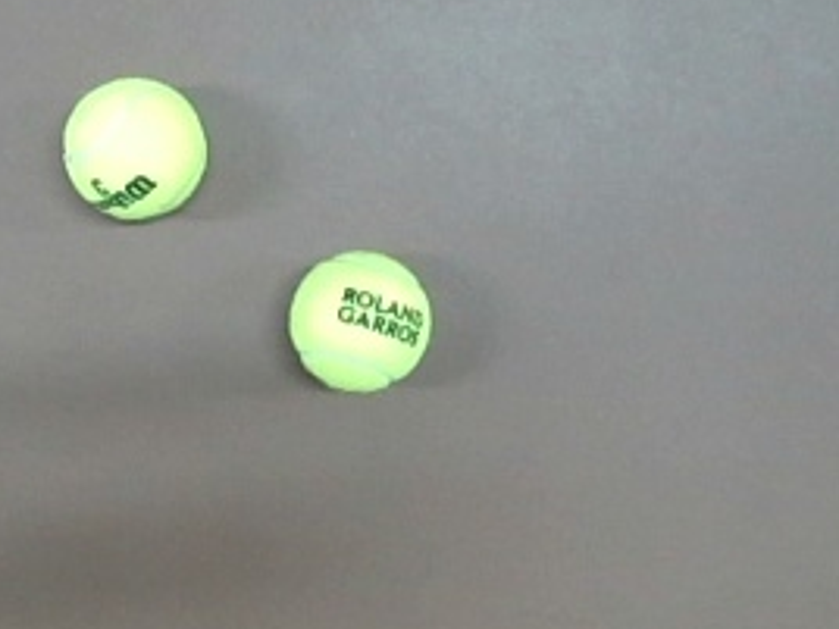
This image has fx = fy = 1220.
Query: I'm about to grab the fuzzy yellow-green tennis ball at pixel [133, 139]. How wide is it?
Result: 6.7 cm
